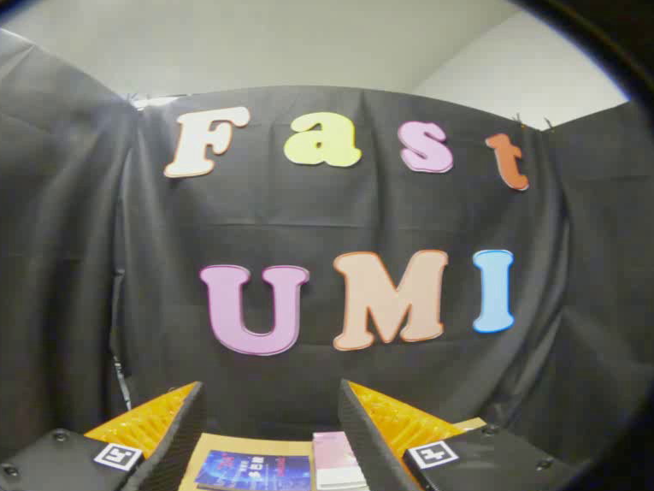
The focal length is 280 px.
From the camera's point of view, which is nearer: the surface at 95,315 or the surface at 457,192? the surface at 95,315
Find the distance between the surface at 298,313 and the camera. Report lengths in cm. roughly 77.6cm
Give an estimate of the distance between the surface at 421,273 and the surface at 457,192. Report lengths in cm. roughly 34.9cm
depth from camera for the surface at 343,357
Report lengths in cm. roughly 76.1cm
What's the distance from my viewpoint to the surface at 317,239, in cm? roughly 81.4cm
